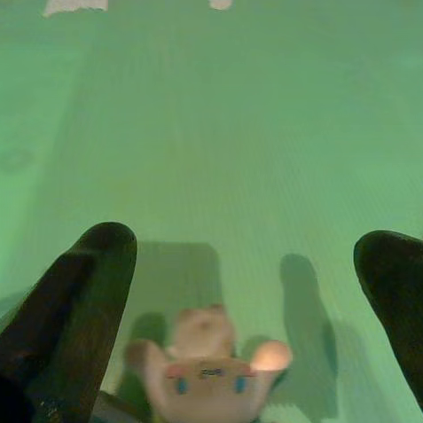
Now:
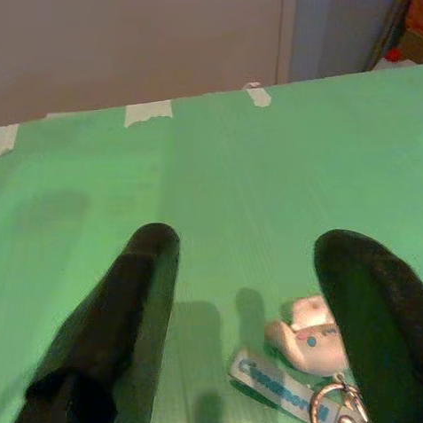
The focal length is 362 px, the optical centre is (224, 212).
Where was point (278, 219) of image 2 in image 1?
[212, 135]
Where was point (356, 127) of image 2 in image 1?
[325, 40]
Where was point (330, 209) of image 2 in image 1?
[277, 129]
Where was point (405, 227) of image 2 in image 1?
[364, 155]
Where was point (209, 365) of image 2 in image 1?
hidden
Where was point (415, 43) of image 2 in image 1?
out of view
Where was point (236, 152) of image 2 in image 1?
[176, 57]
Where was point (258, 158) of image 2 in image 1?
[201, 64]
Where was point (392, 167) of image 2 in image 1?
[360, 87]
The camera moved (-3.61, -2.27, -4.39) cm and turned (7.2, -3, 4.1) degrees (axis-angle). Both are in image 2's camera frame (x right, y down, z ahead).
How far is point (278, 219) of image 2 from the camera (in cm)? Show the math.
In image 1: (212, 135)
Lens distortion: small
Without the rotation = (212, 135) rotated by (-7.2, 3, -4.1) degrees = (227, 182)
Parallax in x = 227 - 278 = -51 px
Pixels from centre = 227 - 224 = 3 px
Depth = (focal length * move right - pixels from centre * move ahead) / parallax = (362 * (-3.61) - 3 * (-4.39)) / (-51) = (-1306.82 - (-13.17)) / (-51) = -1293.65 / (-51) = 25.4 cm
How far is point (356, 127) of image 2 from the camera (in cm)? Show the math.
In image 1: (325, 40)
Lens distortion: small
Without the rotation = (325, 40) rotated by (-7.2, 3, -4.1) degrees = (329, 84)
Parallax in y = 84 - 127 = -43 px
Pixels from centre = 84 - 212 = -128 px
Depth = (focal length * move down - pixels from centre * move ahead) / parallax = (362 * (-2.27) - (-128) * (-4.39)) / (-43) = (-821.74 - 561.92) / (-43) = -1383.66 / (-43) = 32.2 cm
